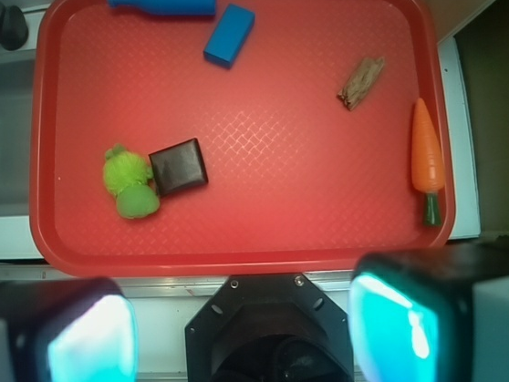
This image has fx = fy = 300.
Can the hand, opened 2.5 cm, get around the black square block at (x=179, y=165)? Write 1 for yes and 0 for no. 0
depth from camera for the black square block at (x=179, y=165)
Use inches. 11.6 in, roughly.
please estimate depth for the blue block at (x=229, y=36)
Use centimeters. That's 31.3 cm.
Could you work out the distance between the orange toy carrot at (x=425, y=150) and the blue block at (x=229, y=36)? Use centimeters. I'd say 23.3 cm.
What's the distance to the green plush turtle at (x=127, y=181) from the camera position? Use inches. I'd estimate 11.2 in.
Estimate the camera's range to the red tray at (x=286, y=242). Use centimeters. Estimated at 30.4 cm.
